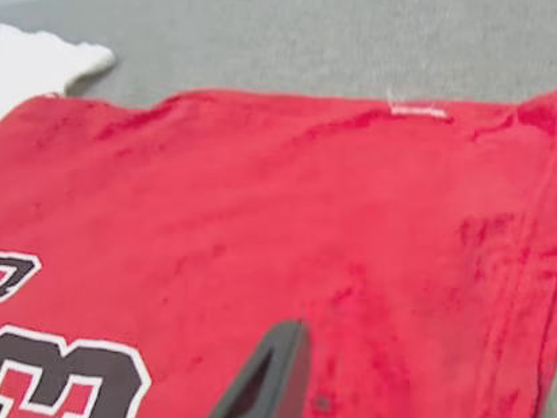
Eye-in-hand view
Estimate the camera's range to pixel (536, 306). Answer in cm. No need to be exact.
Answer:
Its depth is about 20cm.
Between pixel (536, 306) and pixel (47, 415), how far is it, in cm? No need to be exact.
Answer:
Just about 18cm.
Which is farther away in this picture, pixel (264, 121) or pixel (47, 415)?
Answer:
Farther: pixel (264, 121)
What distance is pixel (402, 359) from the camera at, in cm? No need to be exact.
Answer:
21cm from the camera.
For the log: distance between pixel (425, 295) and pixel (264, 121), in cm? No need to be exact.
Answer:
Somewhere around 13cm.
